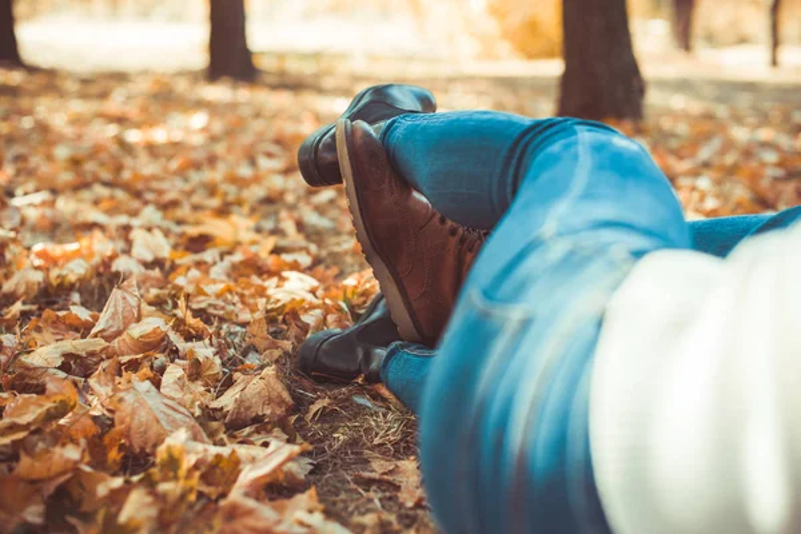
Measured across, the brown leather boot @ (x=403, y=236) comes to 0.10 metres.
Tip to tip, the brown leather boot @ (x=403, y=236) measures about 0.28 metres.
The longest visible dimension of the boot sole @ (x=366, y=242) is 0.28 metres.
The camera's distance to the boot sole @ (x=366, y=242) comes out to 1.37 metres.
